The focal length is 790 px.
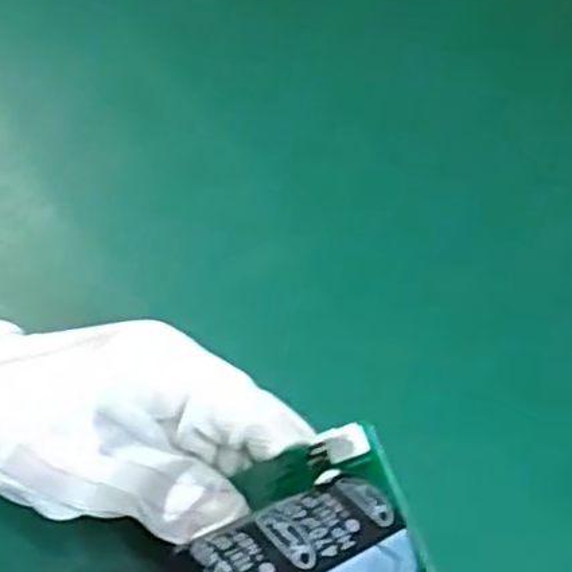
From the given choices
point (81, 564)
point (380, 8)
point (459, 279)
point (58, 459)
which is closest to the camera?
point (58, 459)

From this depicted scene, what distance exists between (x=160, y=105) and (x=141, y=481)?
298 mm

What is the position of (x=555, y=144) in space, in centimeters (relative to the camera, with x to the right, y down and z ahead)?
(15.9, -8.4, 47.3)

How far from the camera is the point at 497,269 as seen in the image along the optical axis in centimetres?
44.0

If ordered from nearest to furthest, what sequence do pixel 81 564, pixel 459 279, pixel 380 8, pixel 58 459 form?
pixel 58 459 → pixel 81 564 → pixel 459 279 → pixel 380 8

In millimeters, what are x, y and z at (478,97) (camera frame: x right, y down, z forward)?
(117, -115, 482)

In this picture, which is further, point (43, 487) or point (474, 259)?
point (474, 259)

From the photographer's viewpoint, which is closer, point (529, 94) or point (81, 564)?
point (81, 564)

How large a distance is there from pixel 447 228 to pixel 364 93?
0.097 meters

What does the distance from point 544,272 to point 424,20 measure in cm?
17.9

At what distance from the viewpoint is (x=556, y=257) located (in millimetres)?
442

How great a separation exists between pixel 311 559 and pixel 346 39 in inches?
14.60

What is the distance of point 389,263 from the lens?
450 millimetres

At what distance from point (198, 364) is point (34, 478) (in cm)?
6.0

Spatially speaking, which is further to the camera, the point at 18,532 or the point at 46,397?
the point at 18,532

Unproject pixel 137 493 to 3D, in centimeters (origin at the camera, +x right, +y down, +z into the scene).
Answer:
(-4.5, 6.3, 24.7)

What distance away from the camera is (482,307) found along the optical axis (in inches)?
16.95

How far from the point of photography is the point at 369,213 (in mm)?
463

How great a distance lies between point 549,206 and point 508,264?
0.045 m

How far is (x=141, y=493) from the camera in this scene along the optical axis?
24.8cm

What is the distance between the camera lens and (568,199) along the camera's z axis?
457mm

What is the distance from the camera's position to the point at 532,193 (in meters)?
0.459

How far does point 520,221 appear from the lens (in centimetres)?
45.4
